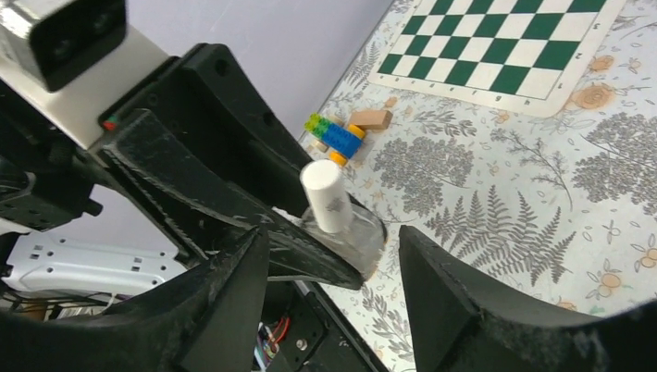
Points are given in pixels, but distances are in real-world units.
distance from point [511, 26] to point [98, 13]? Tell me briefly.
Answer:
Best guess: 49.1 centimeters.
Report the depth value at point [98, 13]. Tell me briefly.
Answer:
Its depth is about 14.5 centimeters.
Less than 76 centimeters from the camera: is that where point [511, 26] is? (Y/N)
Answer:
Y
